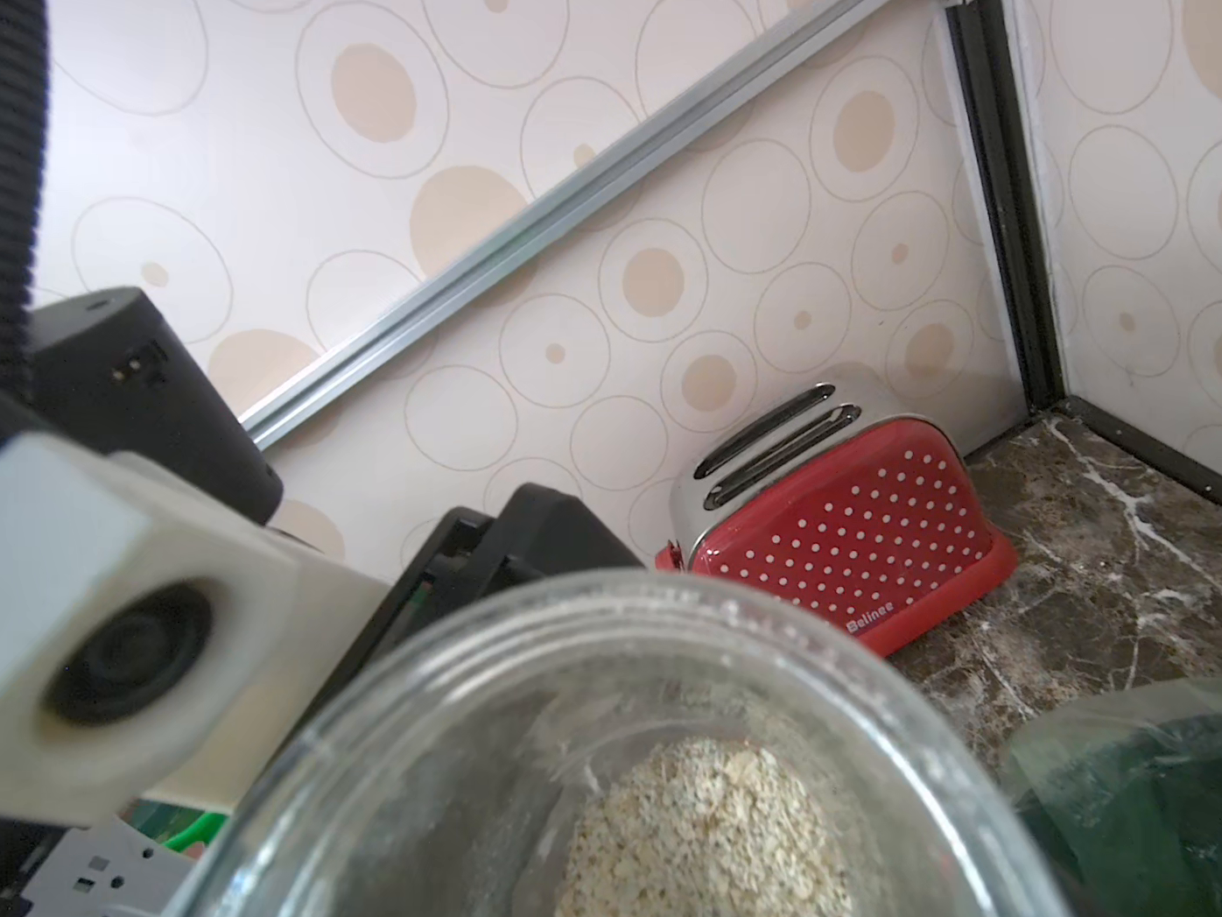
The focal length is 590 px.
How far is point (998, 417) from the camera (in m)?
0.700
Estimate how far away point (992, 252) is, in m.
0.597
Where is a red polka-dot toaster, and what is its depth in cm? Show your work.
Location: (828, 509)
Edge pixels: (752, 423), (895, 649)
Apparent size = √((895 − 752)² + (649 − 423)²) = 267 px
Real size ≈ 22.9 cm
Distance from the camera = focal length × real size ÷ apparent size = 590 × 22.9 ÷ 267 = 50.6 cm
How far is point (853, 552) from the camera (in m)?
0.481
